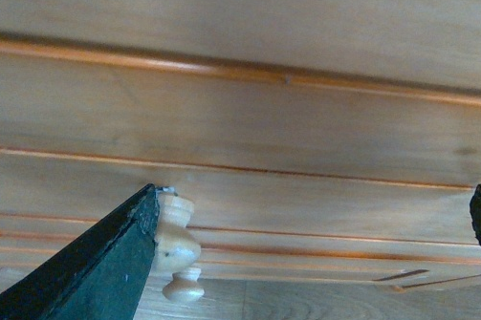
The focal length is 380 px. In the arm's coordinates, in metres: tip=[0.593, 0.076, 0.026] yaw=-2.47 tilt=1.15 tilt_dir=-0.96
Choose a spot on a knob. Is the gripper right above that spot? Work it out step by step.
Knob: pixel (176, 245)
Where the gripper would land: (306, 194)
Gap right in the picture ≈ -0.034 m
Gap up in the picture ≈ -0.010 m
Picture right, in the arm's axes = (cos(yaw), sin(yaw)) = (cos(-2.47), sin(-2.47)) = (-0.783, -0.622)
Picture up, in the arm's axes = (-sin(yaw), cos(yaw)) = (0.622, -0.783)
Move = gap right × picture right + gap up × picture up = -0.034 × (-0.783, -0.622) + (-0.010) × (0.622, -0.783) = (0.020, 0.029) m
Target = tip + move = (0.593, 0.076) + (0.020, 0.029) = (0.613, 0.105) m
Length of the move = √(0.020² + 0.029²) = 0.035 m
Lined up (within 0.02 m)? 0.035 ≥ 0.02, so no
